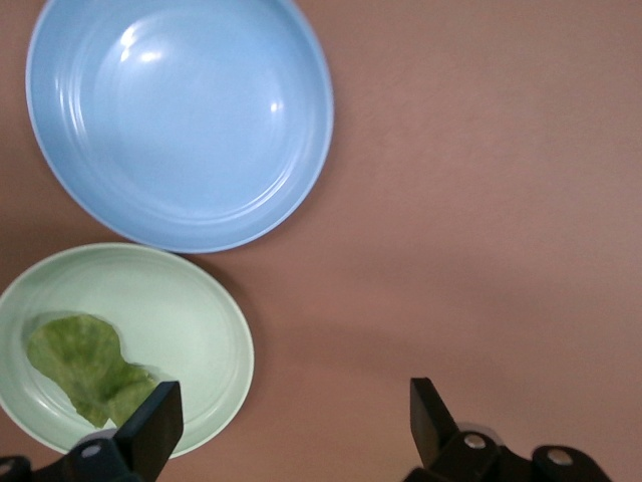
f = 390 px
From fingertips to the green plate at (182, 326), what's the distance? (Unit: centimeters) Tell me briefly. 19.4 centimeters away.
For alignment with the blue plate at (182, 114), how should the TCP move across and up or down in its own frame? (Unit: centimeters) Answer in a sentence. I'd say 9.1 centimeters left and 13.8 centimeters up.
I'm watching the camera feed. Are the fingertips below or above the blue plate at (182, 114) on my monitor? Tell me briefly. The fingertips appear below the blue plate at (182, 114) in the image.
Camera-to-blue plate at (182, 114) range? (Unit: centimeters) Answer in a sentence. The depth is 28.2 centimeters.
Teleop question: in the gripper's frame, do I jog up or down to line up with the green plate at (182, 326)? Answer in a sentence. The gripper should go down.
